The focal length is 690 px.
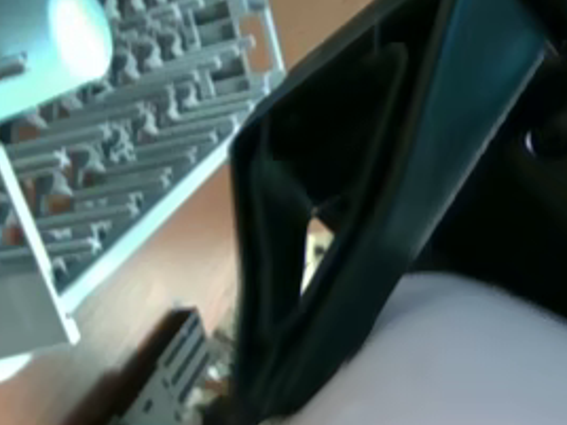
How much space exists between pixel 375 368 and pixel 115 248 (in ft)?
1.47

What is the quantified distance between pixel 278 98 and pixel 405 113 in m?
0.04

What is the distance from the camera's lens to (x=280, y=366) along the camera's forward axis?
0.315 ft

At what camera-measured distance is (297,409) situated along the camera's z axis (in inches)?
3.57

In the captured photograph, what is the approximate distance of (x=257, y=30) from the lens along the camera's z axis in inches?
30.13

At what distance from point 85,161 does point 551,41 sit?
1.471ft

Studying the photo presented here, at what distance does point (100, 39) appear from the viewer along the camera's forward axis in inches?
15.99

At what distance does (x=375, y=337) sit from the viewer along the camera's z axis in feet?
0.32

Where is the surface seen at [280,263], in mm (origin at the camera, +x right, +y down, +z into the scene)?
(-1, 9, 120)

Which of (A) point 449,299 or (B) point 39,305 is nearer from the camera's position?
(A) point 449,299

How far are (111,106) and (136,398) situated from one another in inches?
9.29

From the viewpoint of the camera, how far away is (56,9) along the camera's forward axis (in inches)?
14.63

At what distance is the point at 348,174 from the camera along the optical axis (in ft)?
0.46

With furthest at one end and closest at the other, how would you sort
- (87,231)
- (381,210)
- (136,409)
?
(136,409)
(87,231)
(381,210)

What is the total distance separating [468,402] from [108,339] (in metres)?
0.51

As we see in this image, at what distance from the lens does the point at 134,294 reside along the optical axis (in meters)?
0.60

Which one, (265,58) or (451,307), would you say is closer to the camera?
(451,307)

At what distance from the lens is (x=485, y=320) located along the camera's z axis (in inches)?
3.84

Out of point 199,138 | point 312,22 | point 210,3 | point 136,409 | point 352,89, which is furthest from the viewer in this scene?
point 312,22

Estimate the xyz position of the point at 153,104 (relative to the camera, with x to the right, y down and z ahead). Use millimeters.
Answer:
(-117, -95, 618)

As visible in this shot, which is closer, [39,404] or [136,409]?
[39,404]

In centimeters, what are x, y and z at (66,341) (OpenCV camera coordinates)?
(-11.5, 6.8, 35.2)

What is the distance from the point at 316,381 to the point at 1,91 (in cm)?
33.9
